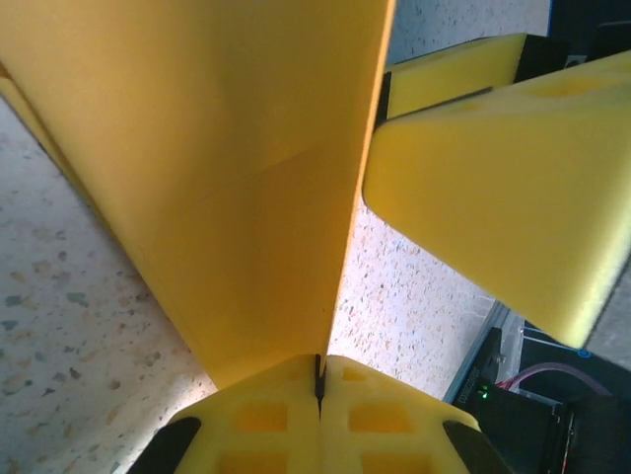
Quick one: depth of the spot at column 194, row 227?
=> 8.3 cm
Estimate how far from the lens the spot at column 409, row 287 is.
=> 20.2 cm
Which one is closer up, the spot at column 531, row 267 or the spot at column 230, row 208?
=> The spot at column 531, row 267
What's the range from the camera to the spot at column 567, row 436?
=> 28.9 cm
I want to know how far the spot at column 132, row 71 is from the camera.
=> 6.7 cm
